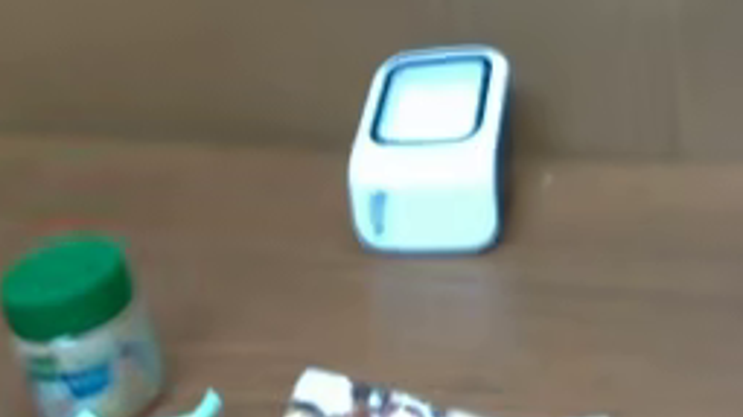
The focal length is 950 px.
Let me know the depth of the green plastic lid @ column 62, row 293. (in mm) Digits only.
457
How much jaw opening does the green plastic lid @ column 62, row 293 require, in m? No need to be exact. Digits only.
0.06
